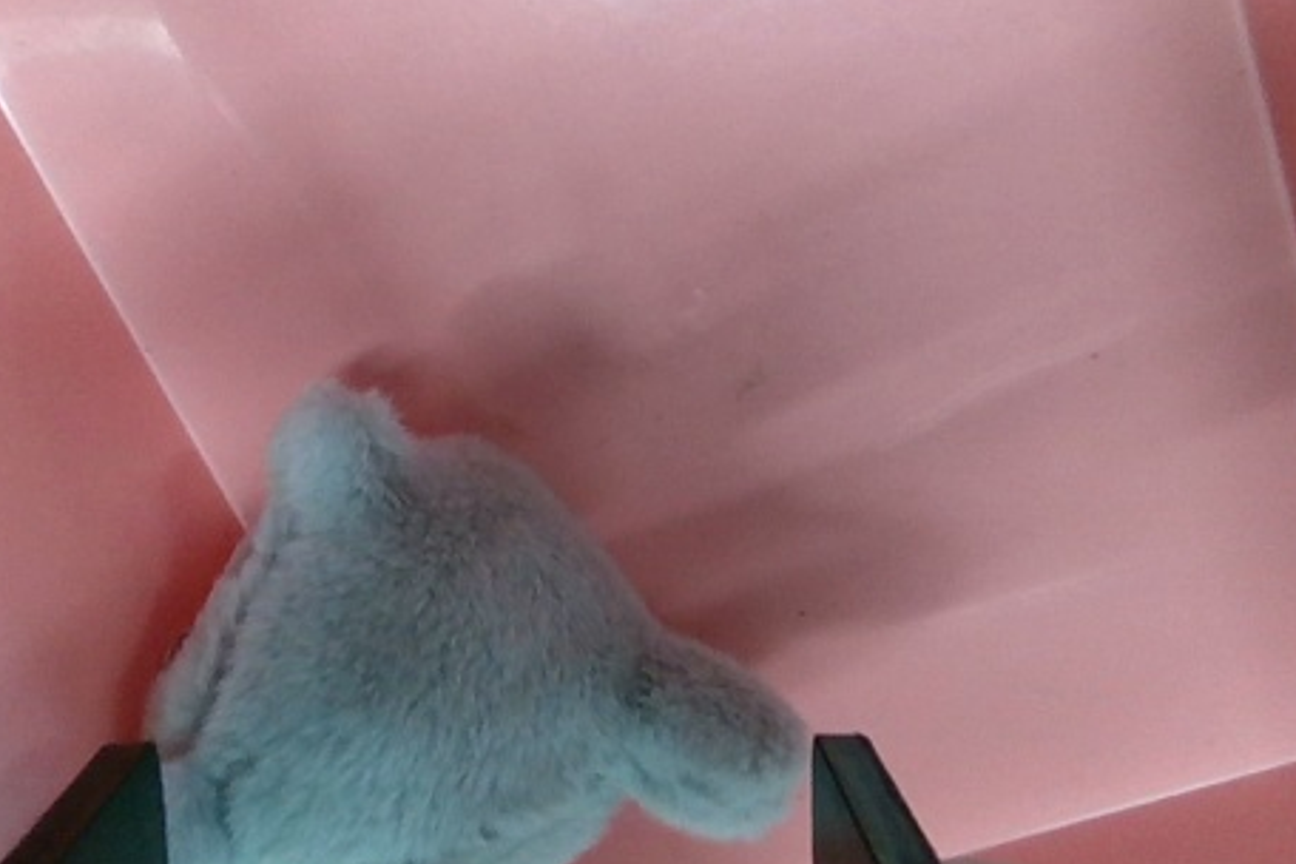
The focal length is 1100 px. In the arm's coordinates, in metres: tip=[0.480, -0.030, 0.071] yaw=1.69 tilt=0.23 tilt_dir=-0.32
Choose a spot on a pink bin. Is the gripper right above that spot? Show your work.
Pink bin: pixel (873, 112)
Spot straight below the gripper: (500, 706)
Error right in the picture: about 0.063 m
Error up in the picture: about 0.086 m
Picture right, in the arm's axes = (cos(yaw), sin(yaw)) = (cos(1.69), sin(1.69)) = (-0.119, 0.993)
Picture up, in the arm's axes = (-sin(yaw), cos(yaw)) = (-0.993, -0.119)
Move = error right * picture right + error up * picture up = 0.063 * (-0.119, 0.993) + 0.086 * (-0.993, -0.119) = (-0.093, 0.052) m
Target = tip + move = (0.480, -0.030) + (-0.093, 0.052) = (0.387, 0.022) m
Distance to move = sqrt((-0.093)^2 + 0.052^2) = 0.107 m
Lined up (within 0.02 m)? 0.107 >= 0.02, so no
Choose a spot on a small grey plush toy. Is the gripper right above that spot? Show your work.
Small grey plush toy: pixel (419, 694)
Spot straight below the gripper: (500, 706)
Error right in the picture: about -0.013 m
Error up in the picture: about 0.004 m
Picture right, in the arm's axes = (cos(yaw), sin(yaw)) = (cos(1.69), sin(1.69)) = (-0.119, 0.993)
Picture up, in the arm's axes = (-sin(yaw), cos(yaw)) = (-0.993, -0.119)
Move = error right * picture right + error up * picture up = -0.013 * (-0.119, 0.993) + 0.004 * (-0.993, -0.119) = (-0.002, -0.013) m
Target = tip + move = (0.480, -0.030) + (-0.002, -0.013) = (0.478, -0.043) m
Distance to move = sqrt((-0.002)^2 + (-0.013)^2) = 0.013 m
Lined up (within 0.02 m)? 0.013 < 0.02, so yes
